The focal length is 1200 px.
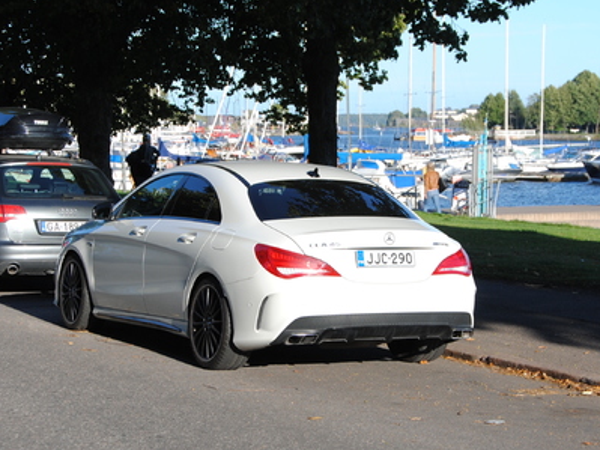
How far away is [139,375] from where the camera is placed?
9159 mm

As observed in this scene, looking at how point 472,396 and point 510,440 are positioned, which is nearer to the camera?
point 510,440

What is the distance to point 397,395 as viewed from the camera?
28.1ft

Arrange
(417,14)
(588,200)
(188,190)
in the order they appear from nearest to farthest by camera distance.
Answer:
1. (188,190)
2. (417,14)
3. (588,200)

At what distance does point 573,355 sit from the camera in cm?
987

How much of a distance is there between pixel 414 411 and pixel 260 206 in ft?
7.24

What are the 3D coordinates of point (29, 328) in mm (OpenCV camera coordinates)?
(-2623, 1006, 11663)

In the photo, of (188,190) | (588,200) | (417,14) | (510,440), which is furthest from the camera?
(588,200)

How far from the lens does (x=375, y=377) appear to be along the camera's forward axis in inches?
368

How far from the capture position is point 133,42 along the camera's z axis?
96.7 ft

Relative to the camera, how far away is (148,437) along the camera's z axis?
23.1 ft

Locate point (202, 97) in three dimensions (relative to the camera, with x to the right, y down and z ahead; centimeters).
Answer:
(-260, -340, 3216)

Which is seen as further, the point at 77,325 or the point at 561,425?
the point at 77,325

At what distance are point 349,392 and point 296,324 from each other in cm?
62

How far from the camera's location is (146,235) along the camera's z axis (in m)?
10.3

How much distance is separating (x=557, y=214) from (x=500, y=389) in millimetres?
29642

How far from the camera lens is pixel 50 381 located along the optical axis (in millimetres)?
8822

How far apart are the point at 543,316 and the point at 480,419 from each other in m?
4.49

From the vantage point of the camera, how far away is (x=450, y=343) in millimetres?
10697

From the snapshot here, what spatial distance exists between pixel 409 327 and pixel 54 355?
3060 millimetres

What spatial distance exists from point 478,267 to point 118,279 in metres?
6.78

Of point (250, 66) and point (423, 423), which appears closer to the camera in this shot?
point (423, 423)

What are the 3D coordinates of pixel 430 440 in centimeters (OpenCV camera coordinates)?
(77, 127, 707)
